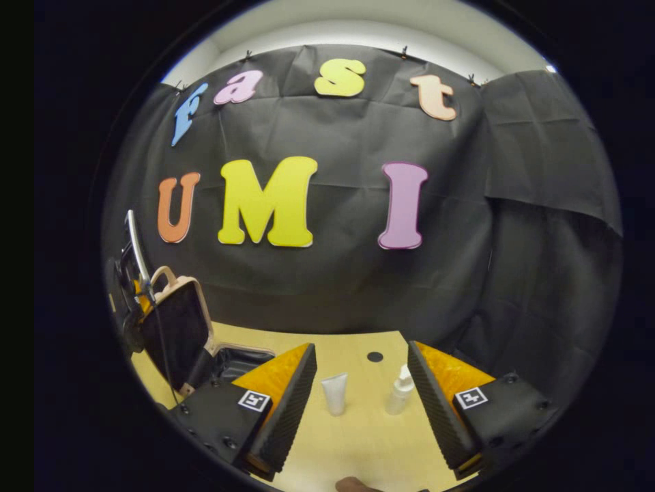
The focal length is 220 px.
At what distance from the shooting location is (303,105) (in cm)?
68.4

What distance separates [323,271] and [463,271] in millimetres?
561

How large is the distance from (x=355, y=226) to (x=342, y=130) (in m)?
0.396

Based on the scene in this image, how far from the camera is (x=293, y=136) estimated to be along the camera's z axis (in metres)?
0.699

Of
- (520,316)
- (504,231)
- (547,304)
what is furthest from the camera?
(504,231)

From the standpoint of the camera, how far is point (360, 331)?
802 mm

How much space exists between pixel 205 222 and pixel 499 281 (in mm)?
1196

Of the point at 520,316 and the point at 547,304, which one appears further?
the point at 520,316

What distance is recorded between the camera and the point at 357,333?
80.3 centimetres

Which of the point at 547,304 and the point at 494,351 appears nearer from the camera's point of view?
the point at 547,304

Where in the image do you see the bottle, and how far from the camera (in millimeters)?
(400,390), 356 millimeters

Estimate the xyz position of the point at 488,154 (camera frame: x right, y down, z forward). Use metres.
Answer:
(0.685, -0.488, 0.728)

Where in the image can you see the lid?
[174, 328]

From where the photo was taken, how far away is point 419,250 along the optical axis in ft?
2.478

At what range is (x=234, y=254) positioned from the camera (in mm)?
753

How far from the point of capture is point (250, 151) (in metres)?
0.709

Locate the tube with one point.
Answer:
[335,394]

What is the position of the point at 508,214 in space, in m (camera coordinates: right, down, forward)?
(0.736, -0.172, 0.700)

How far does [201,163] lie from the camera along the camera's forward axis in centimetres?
71.8

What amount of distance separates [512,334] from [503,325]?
64mm
